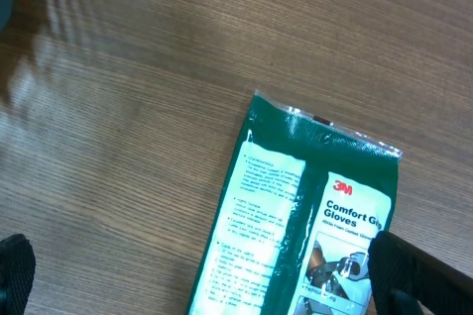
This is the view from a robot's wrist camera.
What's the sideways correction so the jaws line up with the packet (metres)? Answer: About 0.079 m right.
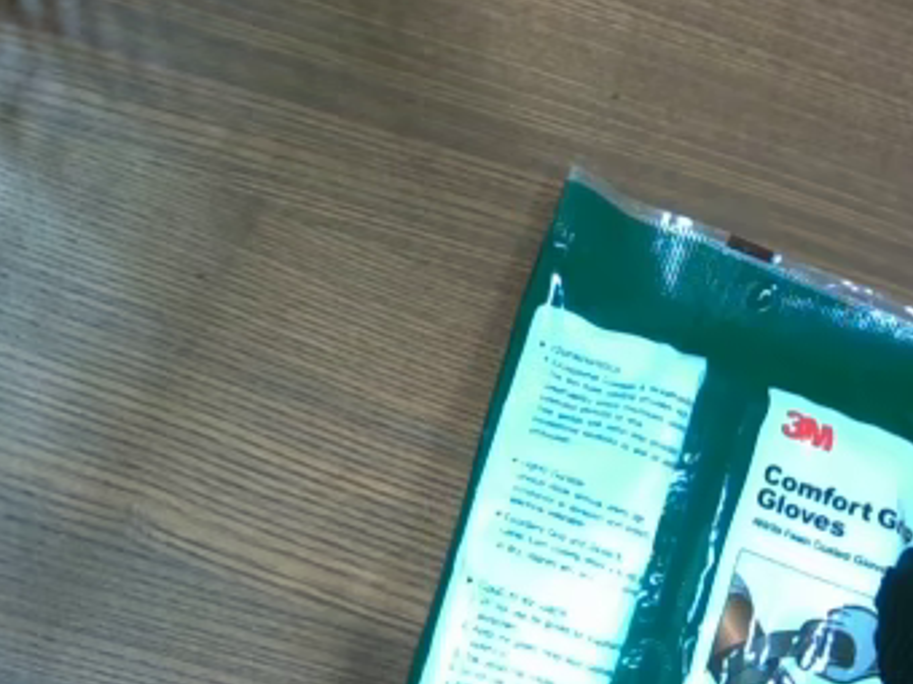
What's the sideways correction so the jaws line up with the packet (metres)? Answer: About 0.079 m right.
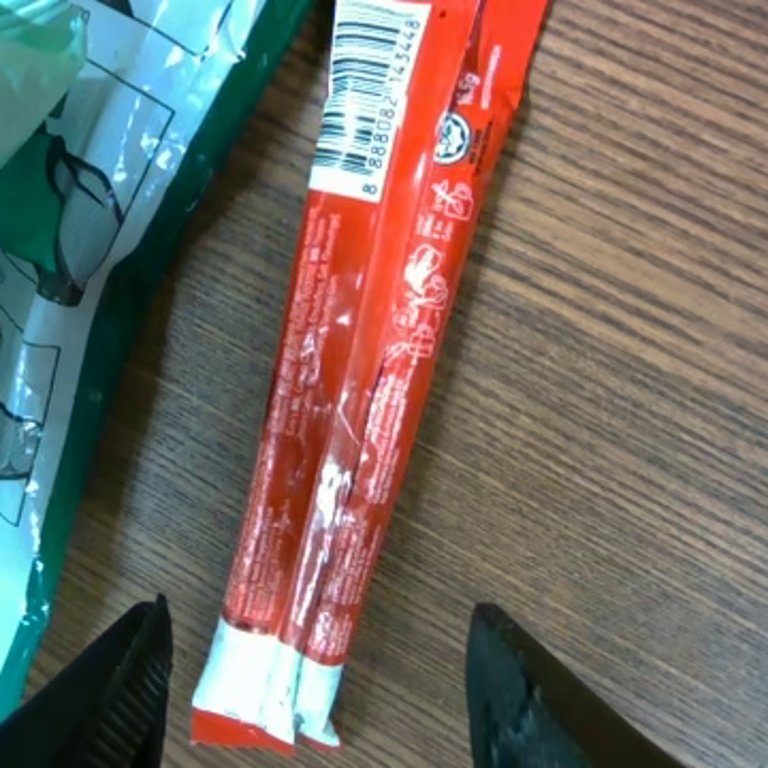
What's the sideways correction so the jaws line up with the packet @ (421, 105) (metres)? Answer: About 0.016 m right.
